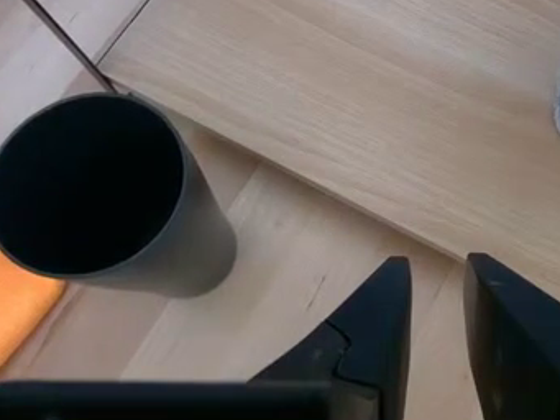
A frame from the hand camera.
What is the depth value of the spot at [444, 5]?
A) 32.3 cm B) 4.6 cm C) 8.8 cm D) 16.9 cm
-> A
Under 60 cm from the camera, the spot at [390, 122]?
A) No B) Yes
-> B
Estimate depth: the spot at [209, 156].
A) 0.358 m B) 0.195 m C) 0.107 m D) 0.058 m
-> A
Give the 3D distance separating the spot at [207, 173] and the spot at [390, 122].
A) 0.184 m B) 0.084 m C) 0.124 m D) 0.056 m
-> C
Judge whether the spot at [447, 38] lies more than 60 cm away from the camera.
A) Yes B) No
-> B
